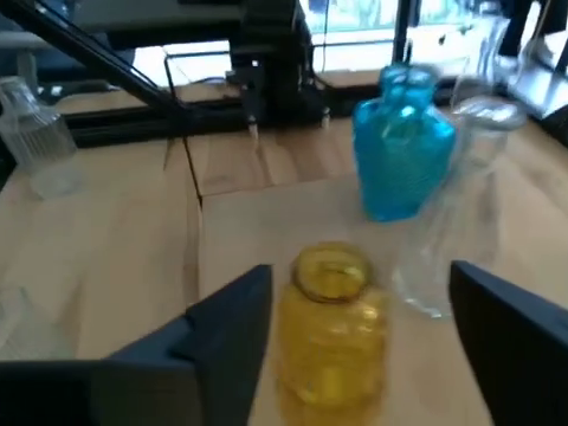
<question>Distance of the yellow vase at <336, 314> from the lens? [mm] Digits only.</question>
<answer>159</answer>
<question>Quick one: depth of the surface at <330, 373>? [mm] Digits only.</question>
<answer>174</answer>
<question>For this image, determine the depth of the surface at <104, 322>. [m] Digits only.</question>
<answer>0.339</answer>
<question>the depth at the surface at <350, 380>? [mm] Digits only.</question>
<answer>178</answer>
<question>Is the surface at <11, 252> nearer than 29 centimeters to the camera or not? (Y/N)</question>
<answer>N</answer>
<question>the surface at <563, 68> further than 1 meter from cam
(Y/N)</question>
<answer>Y</answer>
